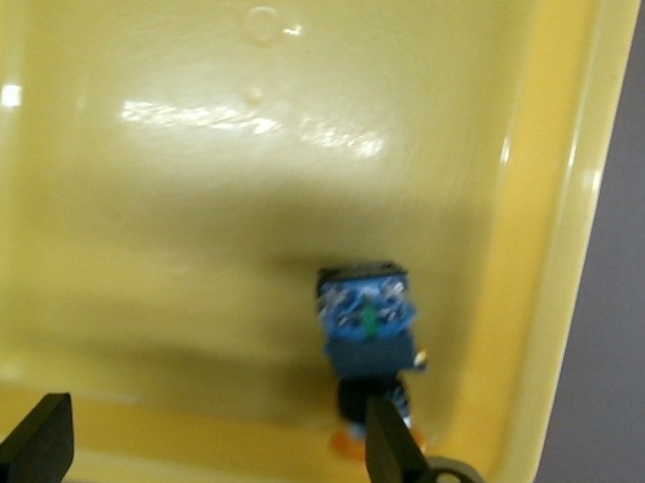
> I'm trying to figure out the layout here. Is the yellow-orange button on the left or the right of the yellow tray at (x=97, y=238) in the photo? Format: JSON
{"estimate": "right"}
> Looking at the frame, which way is the yellow-orange button from the yellow tray at (x=97, y=238), up or down? Format: JSON
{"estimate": "down"}
> Would a 10 cm advance along the gripper axis move the fingertips beyond the level of the yellow-orange button? Format: JSON
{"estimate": true}
